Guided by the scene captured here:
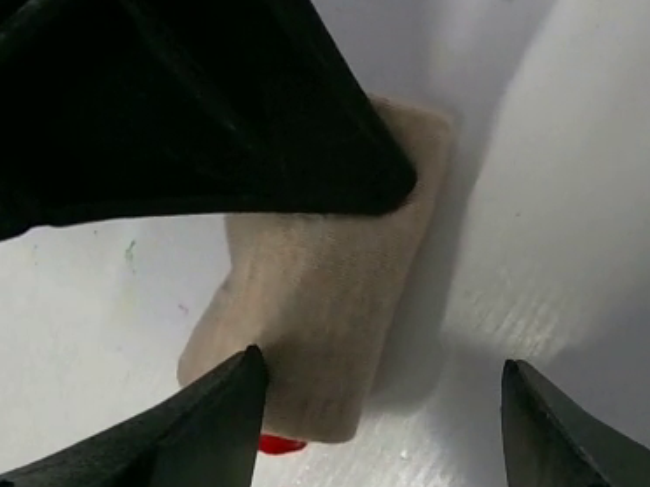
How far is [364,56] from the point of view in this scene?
0.642 ft

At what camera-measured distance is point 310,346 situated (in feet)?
0.530

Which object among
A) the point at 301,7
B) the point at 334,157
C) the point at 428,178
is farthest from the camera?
the point at 428,178

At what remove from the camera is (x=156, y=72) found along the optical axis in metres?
0.124

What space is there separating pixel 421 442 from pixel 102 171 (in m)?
0.103

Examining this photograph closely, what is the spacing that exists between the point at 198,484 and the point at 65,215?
0.052 m

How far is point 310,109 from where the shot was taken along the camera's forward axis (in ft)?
0.460

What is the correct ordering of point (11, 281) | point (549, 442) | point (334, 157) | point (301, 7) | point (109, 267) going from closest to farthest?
1. point (549, 442)
2. point (301, 7)
3. point (334, 157)
4. point (109, 267)
5. point (11, 281)

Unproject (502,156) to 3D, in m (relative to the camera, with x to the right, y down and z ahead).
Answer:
(0.045, -0.022, 0.171)

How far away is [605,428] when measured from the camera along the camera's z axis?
9.7 centimetres

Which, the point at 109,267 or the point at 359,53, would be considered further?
the point at 109,267

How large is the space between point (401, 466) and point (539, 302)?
0.058 m

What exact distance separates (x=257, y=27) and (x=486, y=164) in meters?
0.073

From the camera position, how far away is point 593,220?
157mm

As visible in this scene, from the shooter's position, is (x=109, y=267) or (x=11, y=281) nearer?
(x=109, y=267)

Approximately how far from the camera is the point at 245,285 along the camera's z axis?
17.0 centimetres

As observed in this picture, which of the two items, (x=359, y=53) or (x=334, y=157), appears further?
(x=359, y=53)

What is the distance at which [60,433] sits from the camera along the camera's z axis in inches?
9.79

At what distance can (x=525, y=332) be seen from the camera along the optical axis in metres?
0.164

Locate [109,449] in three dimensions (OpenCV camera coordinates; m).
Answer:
(-0.028, 0.028, 0.093)

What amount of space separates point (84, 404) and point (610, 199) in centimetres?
18.6

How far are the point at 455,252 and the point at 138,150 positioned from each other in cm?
8.4

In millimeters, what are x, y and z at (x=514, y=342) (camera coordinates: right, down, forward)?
(47, 25, 165)
